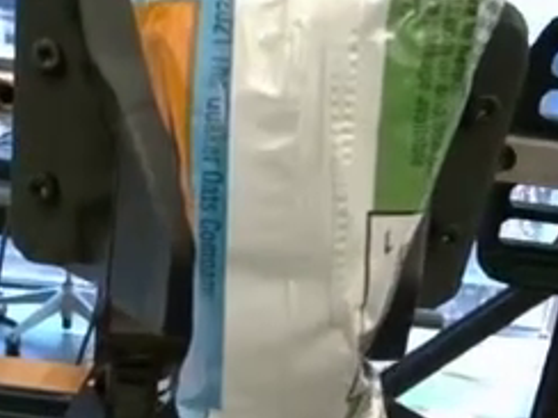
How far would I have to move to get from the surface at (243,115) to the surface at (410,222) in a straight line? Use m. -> roughly 0.022 m
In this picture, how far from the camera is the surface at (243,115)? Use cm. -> roughly 7.6 cm
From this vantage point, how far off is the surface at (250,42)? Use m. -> roughly 0.076 m
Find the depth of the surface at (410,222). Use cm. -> roughly 8.2 cm
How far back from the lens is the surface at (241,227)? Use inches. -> roughly 3.0 in
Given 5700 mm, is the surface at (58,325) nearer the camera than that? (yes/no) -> yes
